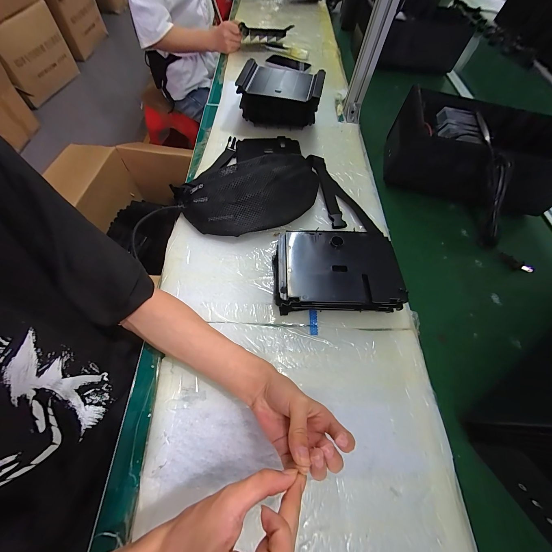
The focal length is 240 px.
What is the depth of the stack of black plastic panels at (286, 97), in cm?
59.6
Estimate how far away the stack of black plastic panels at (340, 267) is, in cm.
39.7
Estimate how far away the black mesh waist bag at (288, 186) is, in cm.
46.6
